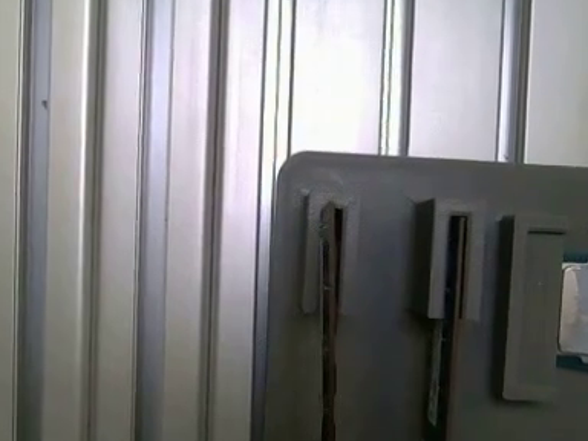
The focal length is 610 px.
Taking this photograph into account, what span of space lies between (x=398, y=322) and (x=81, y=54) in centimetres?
13.4

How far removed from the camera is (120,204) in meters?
0.198

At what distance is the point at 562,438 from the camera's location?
0.633ft

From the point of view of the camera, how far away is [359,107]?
0.664 feet

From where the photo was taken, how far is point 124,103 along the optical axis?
0.657ft

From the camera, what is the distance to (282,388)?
19.1 centimetres

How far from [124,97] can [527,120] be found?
13.2 centimetres

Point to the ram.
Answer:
[329,316]

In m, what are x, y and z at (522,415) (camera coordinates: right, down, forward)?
(0.075, 0.064, 0.193)

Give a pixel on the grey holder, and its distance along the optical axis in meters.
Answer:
(405, 408), 0.191 meters

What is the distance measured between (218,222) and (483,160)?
0.293ft

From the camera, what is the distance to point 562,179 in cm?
19.6

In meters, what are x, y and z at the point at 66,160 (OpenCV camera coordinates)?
(-0.074, -0.019, 0.198)

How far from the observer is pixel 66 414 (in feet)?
0.632

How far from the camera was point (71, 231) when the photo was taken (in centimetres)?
19.6

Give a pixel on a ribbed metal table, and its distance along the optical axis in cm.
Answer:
[22, 285], 19.5 cm
